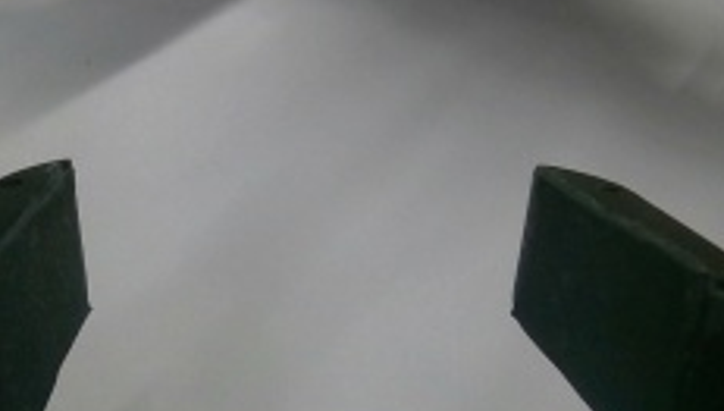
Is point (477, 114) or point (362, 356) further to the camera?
point (477, 114)

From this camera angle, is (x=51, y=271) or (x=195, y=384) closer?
(x=51, y=271)

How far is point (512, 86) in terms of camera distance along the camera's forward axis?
0.253 m

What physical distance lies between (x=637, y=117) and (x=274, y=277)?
0.531 ft

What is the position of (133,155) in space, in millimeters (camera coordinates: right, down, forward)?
(-63, -14, 180)

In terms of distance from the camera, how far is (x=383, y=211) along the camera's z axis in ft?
0.660

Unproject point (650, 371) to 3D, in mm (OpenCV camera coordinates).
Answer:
(34, 20, 86)

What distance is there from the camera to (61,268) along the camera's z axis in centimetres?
9.2

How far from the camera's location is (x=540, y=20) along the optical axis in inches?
11.06

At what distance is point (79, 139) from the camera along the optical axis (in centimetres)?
17.6

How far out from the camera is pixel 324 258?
0.185 meters

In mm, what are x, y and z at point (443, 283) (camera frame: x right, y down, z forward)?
(22, 22, 195)

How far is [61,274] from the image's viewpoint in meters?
0.092

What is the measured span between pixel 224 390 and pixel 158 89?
9.2 cm

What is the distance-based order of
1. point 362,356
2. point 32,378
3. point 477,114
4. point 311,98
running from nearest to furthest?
1. point 32,378
2. point 362,356
3. point 311,98
4. point 477,114

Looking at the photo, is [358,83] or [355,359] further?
[358,83]

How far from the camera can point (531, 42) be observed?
27.1 centimetres

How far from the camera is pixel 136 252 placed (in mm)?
165

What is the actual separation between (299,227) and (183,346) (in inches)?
1.89

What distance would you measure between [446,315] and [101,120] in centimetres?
10.9

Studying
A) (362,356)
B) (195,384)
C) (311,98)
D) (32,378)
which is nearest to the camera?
(32,378)

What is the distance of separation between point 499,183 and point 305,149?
0.064 meters

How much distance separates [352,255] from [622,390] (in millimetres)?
104
